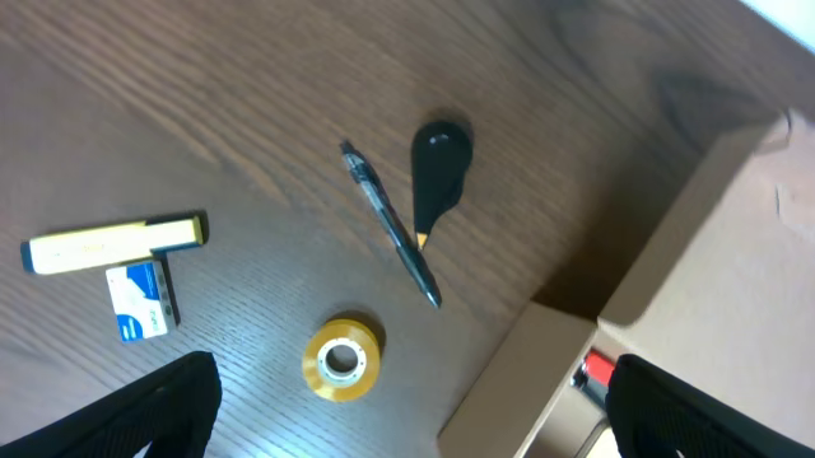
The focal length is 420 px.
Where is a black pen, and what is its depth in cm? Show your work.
Position in the image: (361, 169)
Opposite edges: (344, 141), (440, 303)
Apparent size = sqrt((440 - 344)**2 + (303 - 141)**2) = 188 px
True size ~ 14.4 cm
Depth = focal length * true size / apparent size = 420 * 14.4 / 188 = 32.2 cm
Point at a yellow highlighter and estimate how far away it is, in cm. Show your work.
Position in the image: (117, 243)
Opposite edges: (21, 258), (201, 230)
Apparent size = sqrt((201 - 21)**2 + (258 - 230)**2) = 182 px
True size ~ 12.0 cm
Depth = focal length * true size / apparent size = 420 * 12.0 / 182 = 27.7 cm
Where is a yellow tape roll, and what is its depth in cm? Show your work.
Position in the image: (338, 386)
Opposite edges: (340, 319), (340, 401)
Apparent size = 401 - 319 = 82 px
True size ~ 5.8 cm
Depth = focal length * true size / apparent size = 420 * 5.8 / 82 = 29.7 cm
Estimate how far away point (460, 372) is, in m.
0.324
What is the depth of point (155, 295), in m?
0.286
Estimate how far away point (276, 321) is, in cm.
30.9
